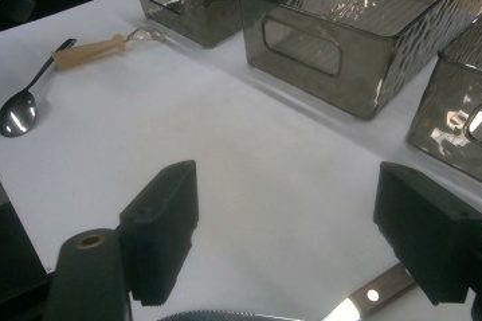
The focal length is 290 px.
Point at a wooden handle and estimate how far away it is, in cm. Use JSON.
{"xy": [71, 57], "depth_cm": 33.5}
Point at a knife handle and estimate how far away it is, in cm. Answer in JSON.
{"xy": [394, 284], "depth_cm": 15.9}
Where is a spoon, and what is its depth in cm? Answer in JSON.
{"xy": [18, 113], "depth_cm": 28.1}
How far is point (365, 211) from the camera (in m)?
0.198
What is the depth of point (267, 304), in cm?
16.6
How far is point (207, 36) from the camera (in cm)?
33.5
